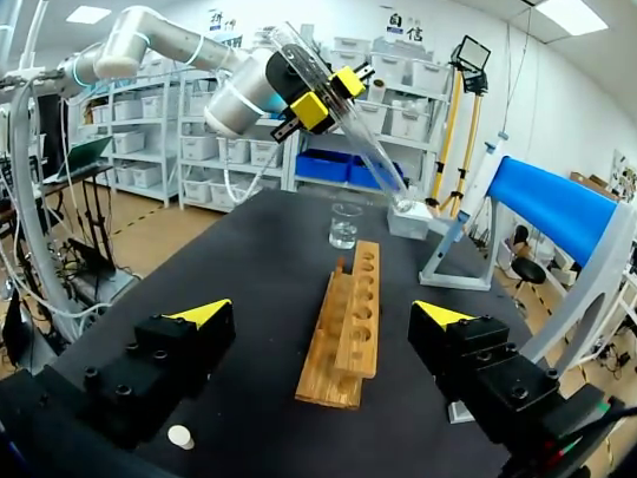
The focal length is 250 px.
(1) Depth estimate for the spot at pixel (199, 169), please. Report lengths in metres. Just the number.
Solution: 2.473
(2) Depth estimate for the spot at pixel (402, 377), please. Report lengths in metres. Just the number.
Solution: 0.263
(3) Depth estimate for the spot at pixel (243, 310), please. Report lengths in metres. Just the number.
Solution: 0.343
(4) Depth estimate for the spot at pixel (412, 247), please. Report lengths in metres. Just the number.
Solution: 0.577
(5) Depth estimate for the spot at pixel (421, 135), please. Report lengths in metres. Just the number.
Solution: 1.665
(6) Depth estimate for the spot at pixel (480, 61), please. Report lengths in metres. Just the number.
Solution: 1.157
